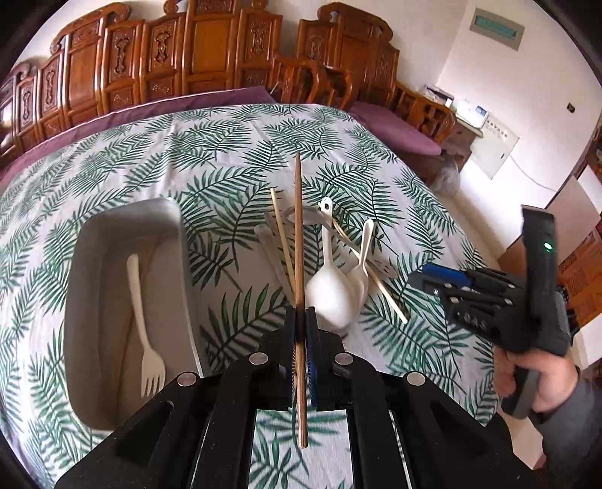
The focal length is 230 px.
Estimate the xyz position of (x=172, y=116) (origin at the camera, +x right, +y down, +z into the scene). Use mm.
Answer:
(-312, -342, 425)

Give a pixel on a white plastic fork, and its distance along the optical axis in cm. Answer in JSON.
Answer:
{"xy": [139, 301], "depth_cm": 17.9}

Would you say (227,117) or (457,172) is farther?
(457,172)

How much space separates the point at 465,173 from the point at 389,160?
1.464m

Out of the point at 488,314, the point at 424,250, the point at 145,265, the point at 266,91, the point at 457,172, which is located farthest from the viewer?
the point at 457,172

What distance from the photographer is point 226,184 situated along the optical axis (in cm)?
30.8

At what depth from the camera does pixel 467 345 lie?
231 mm

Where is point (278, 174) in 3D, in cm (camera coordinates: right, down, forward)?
(-3.4, -12.6, 34.3)

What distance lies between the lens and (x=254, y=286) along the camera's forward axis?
22.8 centimetres

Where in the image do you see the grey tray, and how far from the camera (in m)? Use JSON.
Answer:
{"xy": [124, 218], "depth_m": 0.194}

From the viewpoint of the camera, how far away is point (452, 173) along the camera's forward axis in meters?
1.367

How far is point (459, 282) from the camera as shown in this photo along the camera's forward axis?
0.658 ft

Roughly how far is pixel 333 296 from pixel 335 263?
0.204ft

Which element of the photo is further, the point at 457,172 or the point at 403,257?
the point at 457,172

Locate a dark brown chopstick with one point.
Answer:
[297, 225]

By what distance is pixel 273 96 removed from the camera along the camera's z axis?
0.889 m

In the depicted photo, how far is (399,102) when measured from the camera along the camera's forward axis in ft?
3.741

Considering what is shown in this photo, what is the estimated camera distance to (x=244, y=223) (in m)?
0.272

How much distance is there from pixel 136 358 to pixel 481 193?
76.86 inches

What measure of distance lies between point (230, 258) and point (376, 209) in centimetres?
23.2
